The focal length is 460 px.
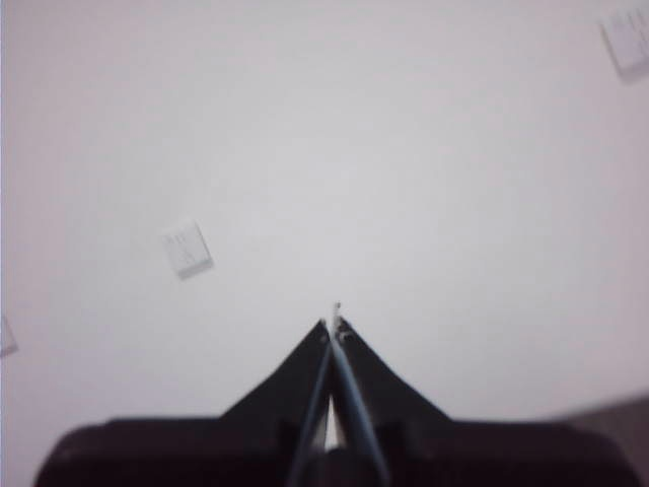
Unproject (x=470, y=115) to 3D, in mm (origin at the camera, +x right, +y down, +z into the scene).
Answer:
(233, -216, 779)

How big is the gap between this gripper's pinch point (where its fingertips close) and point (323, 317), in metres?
0.74

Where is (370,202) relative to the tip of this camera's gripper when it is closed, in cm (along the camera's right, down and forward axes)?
(6.9, -9.8, 69.3)

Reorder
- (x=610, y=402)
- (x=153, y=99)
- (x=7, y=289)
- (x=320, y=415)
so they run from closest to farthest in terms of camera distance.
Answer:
1. (x=320, y=415)
2. (x=610, y=402)
3. (x=153, y=99)
4. (x=7, y=289)

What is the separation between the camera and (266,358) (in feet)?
2.95

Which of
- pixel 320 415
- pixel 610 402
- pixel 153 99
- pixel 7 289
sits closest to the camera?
pixel 320 415

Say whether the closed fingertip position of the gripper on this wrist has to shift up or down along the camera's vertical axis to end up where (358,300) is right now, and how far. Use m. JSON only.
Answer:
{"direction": "down", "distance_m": 0.084}

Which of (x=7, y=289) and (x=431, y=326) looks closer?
(x=431, y=326)

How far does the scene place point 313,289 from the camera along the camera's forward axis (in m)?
0.86

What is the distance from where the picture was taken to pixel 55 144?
0.93 m

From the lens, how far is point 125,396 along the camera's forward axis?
3.185 feet

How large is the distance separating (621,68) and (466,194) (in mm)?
301

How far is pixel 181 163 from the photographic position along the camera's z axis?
35.14 inches

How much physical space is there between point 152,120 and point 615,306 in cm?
88.7

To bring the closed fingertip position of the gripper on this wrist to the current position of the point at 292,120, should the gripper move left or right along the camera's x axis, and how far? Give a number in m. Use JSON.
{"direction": "left", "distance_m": 0.074}

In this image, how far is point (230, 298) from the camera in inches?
35.44

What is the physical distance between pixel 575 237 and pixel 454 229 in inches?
7.52

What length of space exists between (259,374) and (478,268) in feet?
1.53

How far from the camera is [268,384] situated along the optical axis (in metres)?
0.09

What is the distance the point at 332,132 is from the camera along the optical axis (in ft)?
2.73

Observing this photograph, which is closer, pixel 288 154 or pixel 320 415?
pixel 320 415

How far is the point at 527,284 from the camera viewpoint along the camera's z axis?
77.9 cm

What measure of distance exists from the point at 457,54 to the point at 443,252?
1.103 feet

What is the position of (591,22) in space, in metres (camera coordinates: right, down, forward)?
(0.410, -0.347, 0.724)

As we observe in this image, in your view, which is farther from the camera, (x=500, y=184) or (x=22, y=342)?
(x=22, y=342)

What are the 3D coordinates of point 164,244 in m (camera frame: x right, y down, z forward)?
(-0.331, 0.004, 0.903)

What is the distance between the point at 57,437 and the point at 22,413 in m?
0.10
